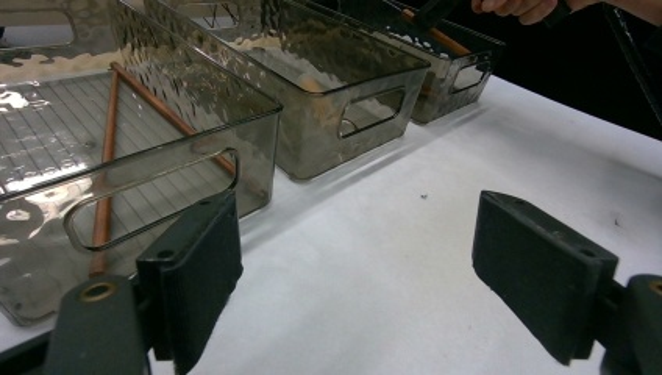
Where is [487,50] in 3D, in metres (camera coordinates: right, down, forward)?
(0.182, -0.159, 0.390)

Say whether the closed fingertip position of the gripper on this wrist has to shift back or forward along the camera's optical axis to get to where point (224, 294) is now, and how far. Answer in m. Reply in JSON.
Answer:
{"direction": "back", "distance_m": 0.028}

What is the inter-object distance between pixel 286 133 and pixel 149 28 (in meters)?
0.157

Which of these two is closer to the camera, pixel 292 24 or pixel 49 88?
pixel 49 88

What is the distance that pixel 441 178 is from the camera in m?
0.308

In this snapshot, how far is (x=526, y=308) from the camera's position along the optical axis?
0.264 ft

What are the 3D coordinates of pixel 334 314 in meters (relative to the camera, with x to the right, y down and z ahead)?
(0.002, 0.070, 0.188)

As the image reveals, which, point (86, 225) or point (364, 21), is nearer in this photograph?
point (86, 225)

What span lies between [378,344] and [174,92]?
25.5 centimetres

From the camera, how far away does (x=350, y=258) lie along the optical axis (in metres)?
0.220

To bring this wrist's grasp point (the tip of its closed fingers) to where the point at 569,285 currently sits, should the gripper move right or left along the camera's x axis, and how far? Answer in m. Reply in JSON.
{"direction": "right", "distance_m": 0.039}

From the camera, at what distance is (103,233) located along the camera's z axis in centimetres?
19.0

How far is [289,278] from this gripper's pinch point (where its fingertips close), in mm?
104

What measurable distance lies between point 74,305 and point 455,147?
1.151ft

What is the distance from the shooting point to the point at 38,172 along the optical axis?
0.229 m

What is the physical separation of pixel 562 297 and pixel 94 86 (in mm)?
396

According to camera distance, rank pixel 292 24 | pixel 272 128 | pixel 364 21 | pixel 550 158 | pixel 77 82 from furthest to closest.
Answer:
pixel 364 21
pixel 292 24
pixel 550 158
pixel 77 82
pixel 272 128

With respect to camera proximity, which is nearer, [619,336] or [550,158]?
[619,336]

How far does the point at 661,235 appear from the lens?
29.7cm

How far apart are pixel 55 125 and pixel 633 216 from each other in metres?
0.511

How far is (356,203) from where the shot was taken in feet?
0.859

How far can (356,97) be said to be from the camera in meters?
0.251

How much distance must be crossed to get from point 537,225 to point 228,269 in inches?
3.00

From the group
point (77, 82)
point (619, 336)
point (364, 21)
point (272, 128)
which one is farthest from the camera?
point (364, 21)

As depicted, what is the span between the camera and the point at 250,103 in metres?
0.219

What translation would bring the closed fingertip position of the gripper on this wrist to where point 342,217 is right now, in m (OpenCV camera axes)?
(-0.001, 0.014, 0.134)

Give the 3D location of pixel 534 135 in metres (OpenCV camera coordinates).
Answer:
(0.250, -0.065, 0.412)
